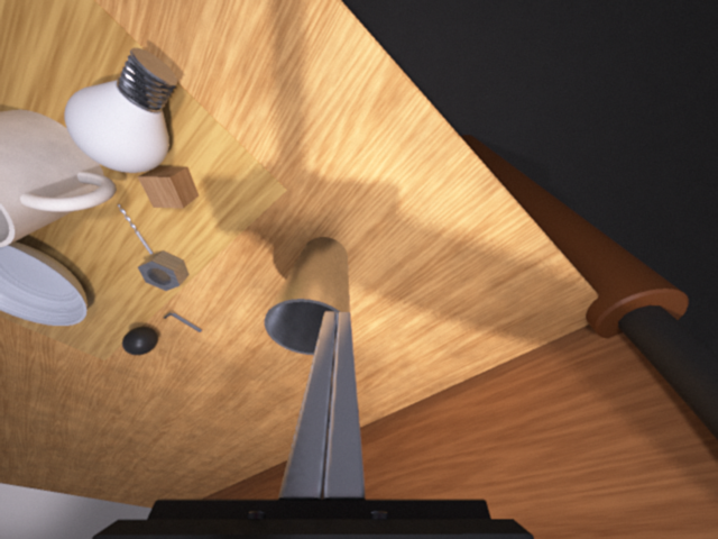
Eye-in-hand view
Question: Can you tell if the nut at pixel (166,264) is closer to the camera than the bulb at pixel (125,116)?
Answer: No

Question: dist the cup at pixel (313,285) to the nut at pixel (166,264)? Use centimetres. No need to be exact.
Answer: 19 centimetres

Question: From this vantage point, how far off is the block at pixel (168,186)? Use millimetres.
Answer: 220 millimetres

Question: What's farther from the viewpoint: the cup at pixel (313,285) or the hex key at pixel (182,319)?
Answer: The hex key

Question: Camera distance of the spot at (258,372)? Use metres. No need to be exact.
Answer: 0.45 metres

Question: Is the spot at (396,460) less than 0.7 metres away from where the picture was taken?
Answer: Yes

